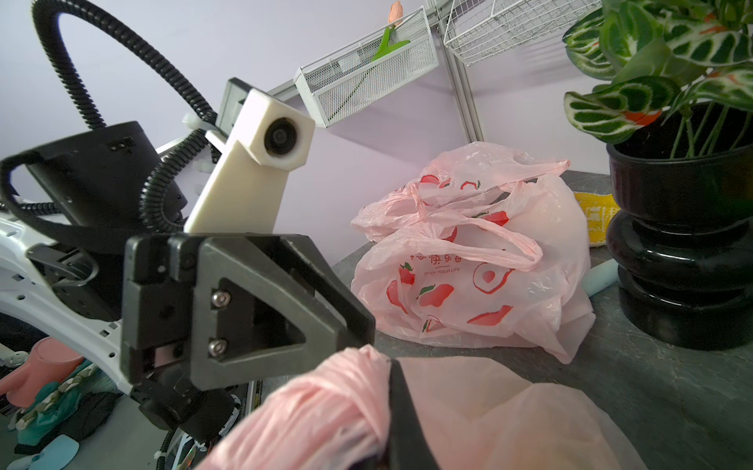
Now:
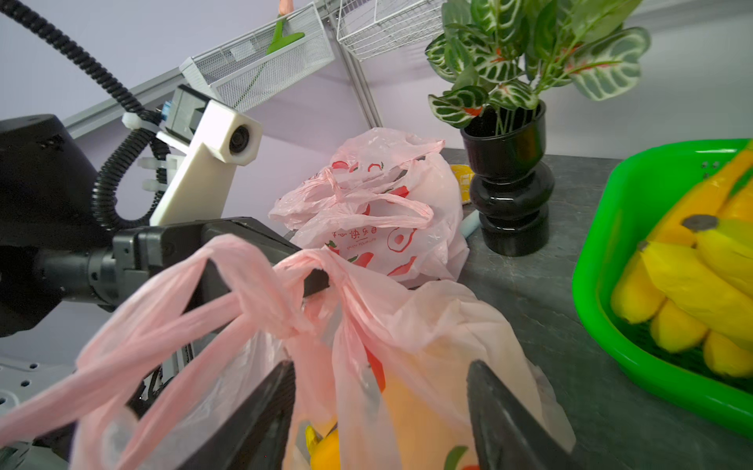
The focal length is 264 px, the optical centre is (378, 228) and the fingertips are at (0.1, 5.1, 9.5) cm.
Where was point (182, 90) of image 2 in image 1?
[231, 83]
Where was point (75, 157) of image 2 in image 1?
[142, 160]
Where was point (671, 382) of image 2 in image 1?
out of view
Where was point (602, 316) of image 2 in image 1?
out of view
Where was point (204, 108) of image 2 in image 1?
[244, 99]
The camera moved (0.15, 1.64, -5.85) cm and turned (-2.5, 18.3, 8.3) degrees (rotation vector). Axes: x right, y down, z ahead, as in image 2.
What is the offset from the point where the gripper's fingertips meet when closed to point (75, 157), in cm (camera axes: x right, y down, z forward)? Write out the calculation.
Same point in image 1: (142, 160)
Lens distortion: small
Without the rotation = (142, 160) rotated by (2.5, -18.3, -8.3) degrees = (-102, 171)
Shift in x = -102 - 75 = -177 px
Pixels from centre = -102 - 378 = -480 px
Depth = (focal length * move right - pixels from centre * move ahead) / shift = (264 * 0.15 - (-480) * (-5.85)) / (-177) = (39.6 - 2808) / (-177) = -2768.4 / (-177) = 15.6 cm
Right of the camera ~ -18.0 cm
Down from the camera ~ -3.9 cm
Offset = (right, down, depth) - fingertips = (-18.0, -3.9, 15.6) - (0.1, 5.1, 9.5) = (-18.1, -9.0, 6.1) cm
Between the fingers? no
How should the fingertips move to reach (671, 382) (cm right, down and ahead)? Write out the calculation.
Same point in image 1: out of view, so can't triangulate
Estimated depth ~ 16.7 cm
Right of the camera ~ 18.6 cm
Down from the camera ~ 9.2 cm
Offset = (right, down, depth) - fingertips = (18.6, 9.2, 16.7) - (0.1, 5.1, 9.5) = (18.5, 4.1, 7.2) cm
Between the fingers? no
